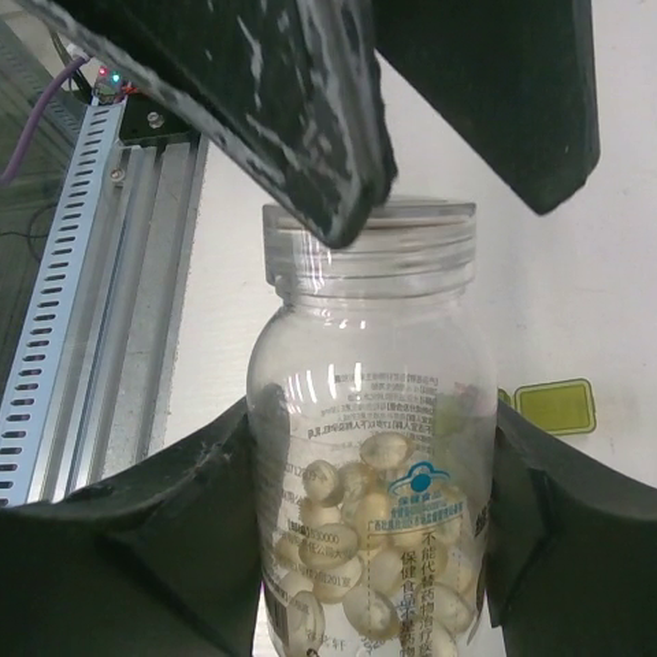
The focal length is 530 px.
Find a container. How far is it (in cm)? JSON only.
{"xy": [372, 377], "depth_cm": 9.0}
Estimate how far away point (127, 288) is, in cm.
38.9
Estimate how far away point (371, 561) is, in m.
0.095
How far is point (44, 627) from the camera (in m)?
0.049
